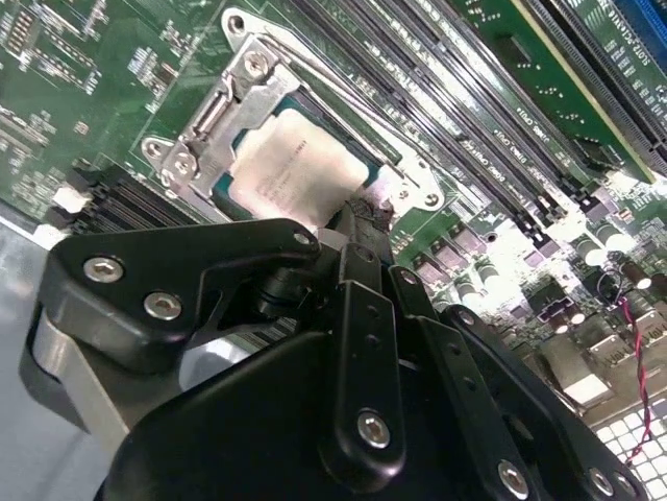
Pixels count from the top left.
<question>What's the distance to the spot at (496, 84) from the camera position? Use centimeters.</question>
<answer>14.0 centimeters.</answer>
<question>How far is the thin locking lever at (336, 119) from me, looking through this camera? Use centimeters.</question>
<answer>14.6 centimeters.</answer>
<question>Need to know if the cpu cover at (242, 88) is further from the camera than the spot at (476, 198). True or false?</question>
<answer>False.</answer>
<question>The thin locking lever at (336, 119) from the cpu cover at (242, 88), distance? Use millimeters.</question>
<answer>34 millimeters.</answer>
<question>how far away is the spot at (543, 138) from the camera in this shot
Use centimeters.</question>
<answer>14.8 centimeters.</answer>
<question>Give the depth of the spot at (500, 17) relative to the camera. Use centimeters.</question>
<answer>11.0 centimeters.</answer>
